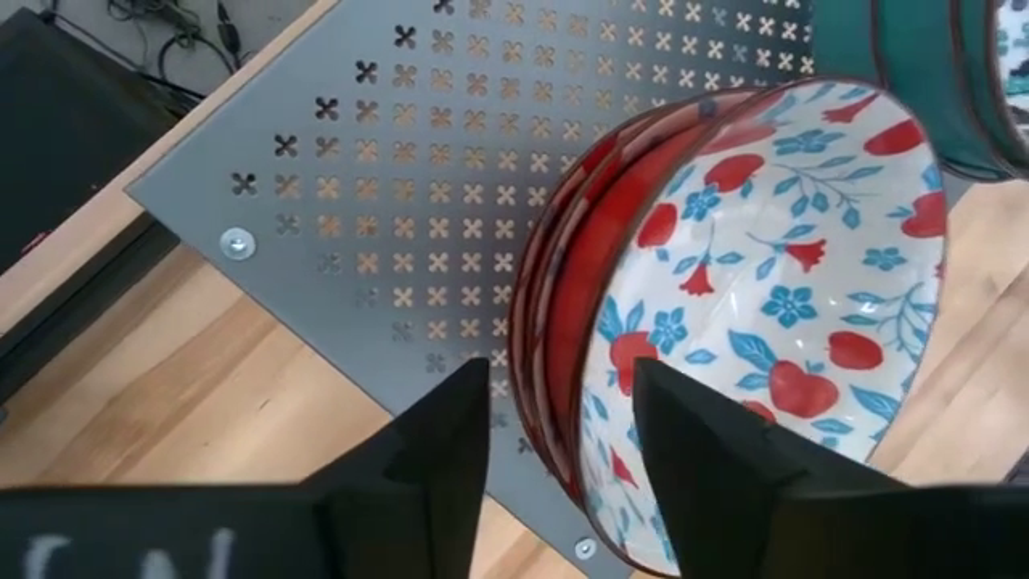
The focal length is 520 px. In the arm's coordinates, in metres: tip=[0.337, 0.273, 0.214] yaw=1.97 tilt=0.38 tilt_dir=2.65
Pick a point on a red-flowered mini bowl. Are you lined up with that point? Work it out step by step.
Red-flowered mini bowl: at (766, 282)
Going straight down, the gripper lands at: (566, 385)
Offset right in the image ≈ 0.082 m
Offset up in the image ≈ 0.016 m
Image right, in the arm's axes = (cos(yaw), sin(yaw)) = (cos(1.97), sin(1.97)) = (-0.389, 0.921)
Image up, in the arm's axes = (-sin(yaw), cos(yaw)) = (-0.921, -0.389)
Move = offset right · image right + offset up · image up = 0.082 · (-0.389, 0.921) + 0.016 · (-0.921, -0.389) = (-0.047, 0.069) m
Goal = tip + move = (0.337, 0.273) + (-0.047, 0.069) = (0.290, 0.342) m
Distance to move = √((-0.047)² + 0.069²) = 0.083 m
Lined up (within 0.02 m)? 0.083 ≥ 0.02, so no
